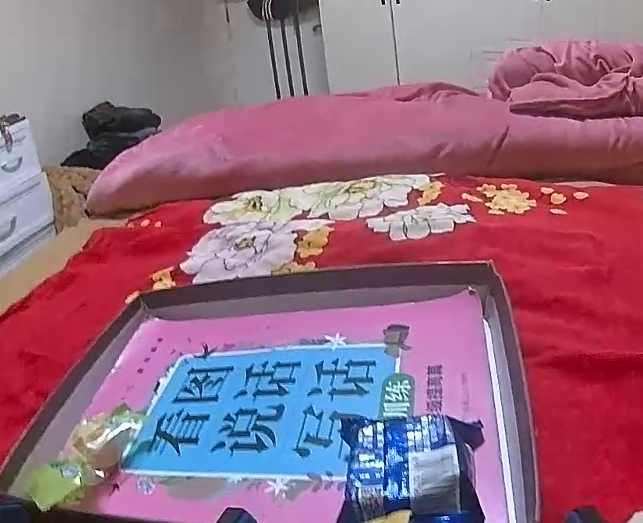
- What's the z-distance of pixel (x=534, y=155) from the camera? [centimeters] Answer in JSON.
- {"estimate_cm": 64.9}
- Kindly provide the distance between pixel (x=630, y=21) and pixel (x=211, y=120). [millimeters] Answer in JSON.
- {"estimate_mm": 2389}
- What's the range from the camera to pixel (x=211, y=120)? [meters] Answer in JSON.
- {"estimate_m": 0.885}
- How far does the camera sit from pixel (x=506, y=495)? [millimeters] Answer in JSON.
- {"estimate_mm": 186}
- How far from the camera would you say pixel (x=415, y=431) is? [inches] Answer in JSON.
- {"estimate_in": 8.1}
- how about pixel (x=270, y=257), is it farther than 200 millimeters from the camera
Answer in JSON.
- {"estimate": true}
